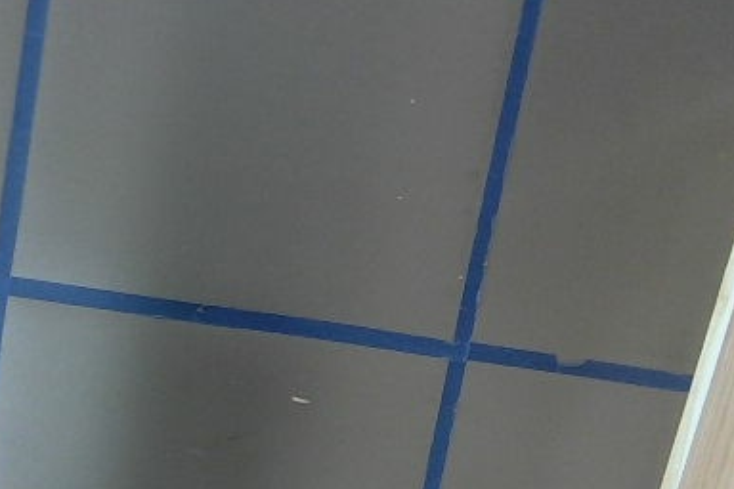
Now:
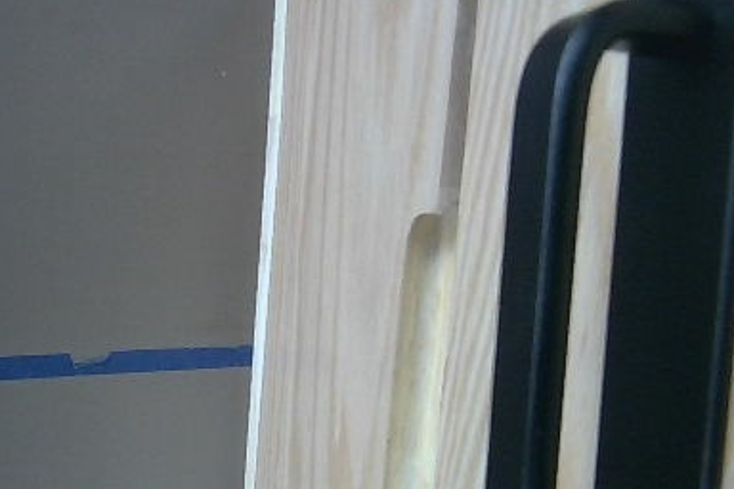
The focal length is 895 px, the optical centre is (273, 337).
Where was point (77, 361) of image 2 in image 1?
[560, 362]
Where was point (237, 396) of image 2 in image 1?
[672, 414]
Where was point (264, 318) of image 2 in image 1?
[714, 355]
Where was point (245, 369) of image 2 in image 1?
[683, 394]
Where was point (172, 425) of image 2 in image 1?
[619, 426]
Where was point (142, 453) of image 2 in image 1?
[591, 443]
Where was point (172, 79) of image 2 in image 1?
[683, 156]
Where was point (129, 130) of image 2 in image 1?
[641, 191]
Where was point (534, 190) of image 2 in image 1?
out of view
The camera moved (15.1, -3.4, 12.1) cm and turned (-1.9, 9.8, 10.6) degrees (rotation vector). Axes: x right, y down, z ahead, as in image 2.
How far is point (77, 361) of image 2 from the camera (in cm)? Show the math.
Match in image 1: (560, 362)
Lens distortion: small
Without the rotation = (560, 362) rotated by (1.9, -9.8, -10.6) degrees = (396, 295)
Shift in x = 396 - 77 = 319 px
Pixels from centre = 396 - 273 = 123 px
Depth = (focal length * move right - pixels from centre * move ahead) / shift = (895 * 15.1 - 123 * 12.1) / 319 = (13514.5 - 1488.3) / 319 = 12026.2 / 319 = 37.7 cm
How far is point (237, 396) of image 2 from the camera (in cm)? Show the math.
Match in image 1: (672, 414)
Lens distortion: small
Without the rotation = (672, 414) rotated by (1.9, -9.8, -10.6) degrees = (504, 324)
Shift in x = 504 - 237 = 267 px
Pixels from centre = 504 - 273 = 231 px
Depth = (focal length * move right - pixels from centre * move ahead) / shift = (895 * 15.1 - 231 * 12.1) / 267 = (13514.5 - 2795.1) / 267 = 10719.4 / 267 = 40.1 cm
